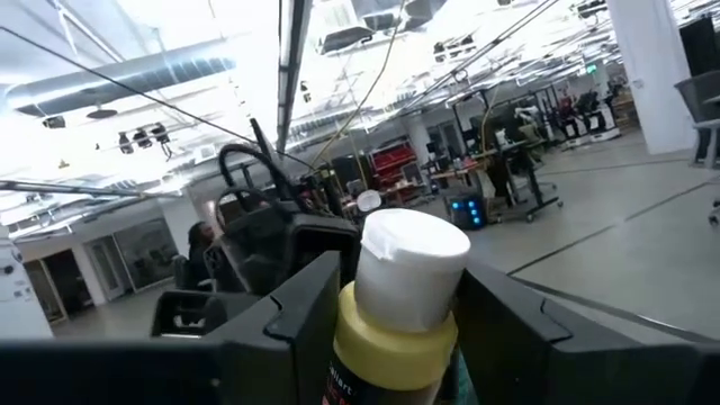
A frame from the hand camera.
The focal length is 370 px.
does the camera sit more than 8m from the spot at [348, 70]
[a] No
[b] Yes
[a]

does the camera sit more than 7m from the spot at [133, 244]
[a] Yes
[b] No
[b]

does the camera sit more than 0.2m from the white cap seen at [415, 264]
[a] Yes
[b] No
[b]

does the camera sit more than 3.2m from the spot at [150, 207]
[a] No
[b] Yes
[b]

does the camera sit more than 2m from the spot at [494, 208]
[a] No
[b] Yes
[b]

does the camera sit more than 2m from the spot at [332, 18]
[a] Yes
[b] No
[a]

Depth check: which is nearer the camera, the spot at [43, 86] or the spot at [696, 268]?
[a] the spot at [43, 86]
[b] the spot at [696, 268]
[b]

